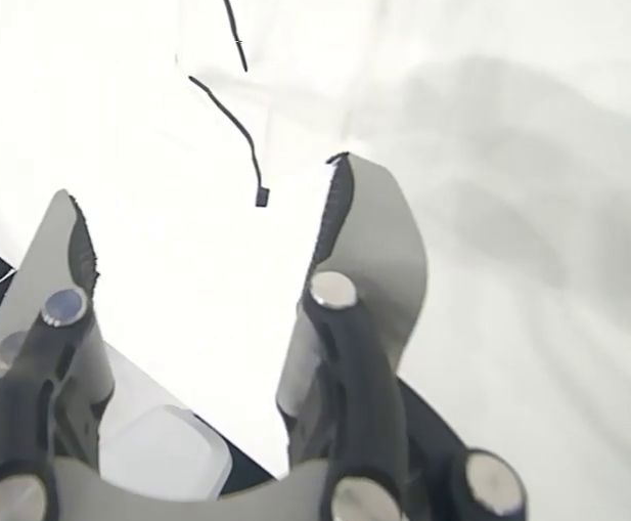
I wonder if the surface at column 398, row 56 is further away from the camera than the surface at column 126, row 133.
a: No
b: Yes
a: No
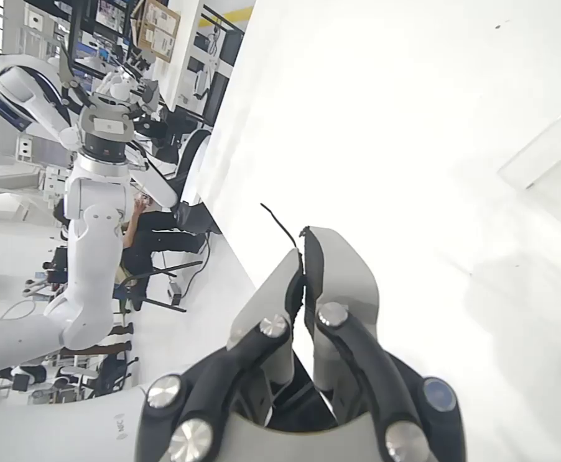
I wonder if the surface at column 272, row 248 is further away from the camera than the surface at column 527, row 151.
a: Yes
b: No
a: Yes
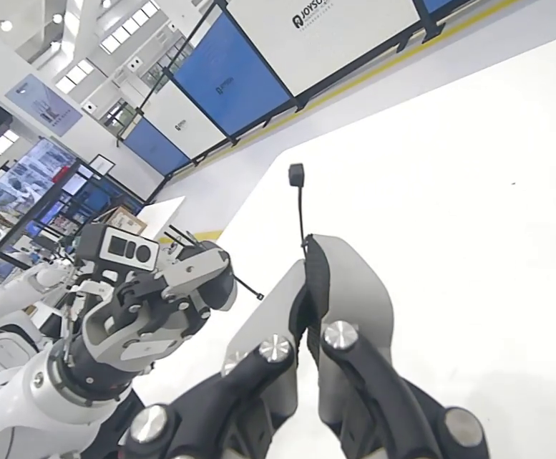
I wonder if the surface at column 481, row 16 is further away from the camera than the surface at column 305, row 450.
a: No
b: Yes
b: Yes
